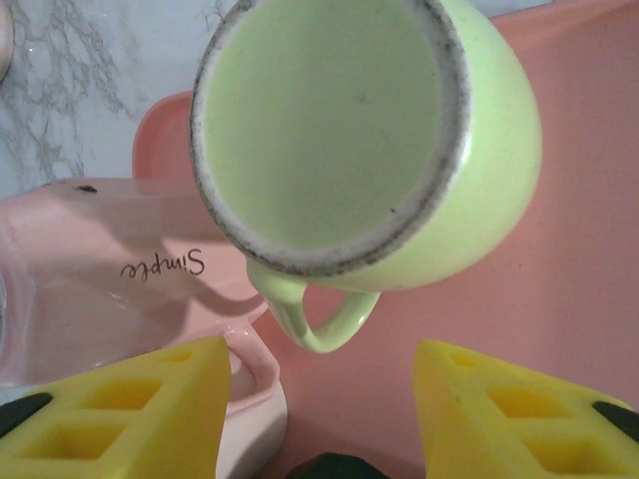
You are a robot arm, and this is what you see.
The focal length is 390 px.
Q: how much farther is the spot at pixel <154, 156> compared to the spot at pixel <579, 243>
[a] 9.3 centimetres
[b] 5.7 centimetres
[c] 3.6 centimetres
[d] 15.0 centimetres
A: a
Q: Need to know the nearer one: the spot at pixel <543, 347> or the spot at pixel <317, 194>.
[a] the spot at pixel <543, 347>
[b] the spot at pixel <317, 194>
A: b
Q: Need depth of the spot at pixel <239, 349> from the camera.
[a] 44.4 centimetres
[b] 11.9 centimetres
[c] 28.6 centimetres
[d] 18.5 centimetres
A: d
